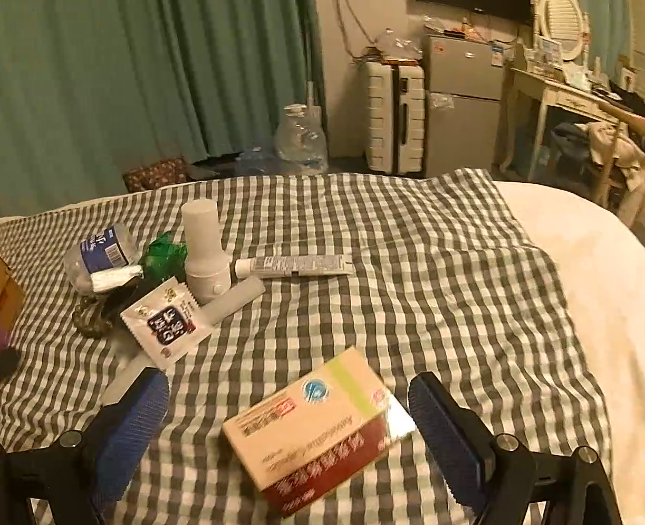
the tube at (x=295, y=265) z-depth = 12.3 inches.
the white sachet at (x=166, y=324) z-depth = 9.7 inches.
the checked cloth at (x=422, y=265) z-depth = 12.3 inches.
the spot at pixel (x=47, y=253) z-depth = 15.4 inches.
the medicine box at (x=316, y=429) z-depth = 7.0 inches.
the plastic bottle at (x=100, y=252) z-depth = 12.0 inches.
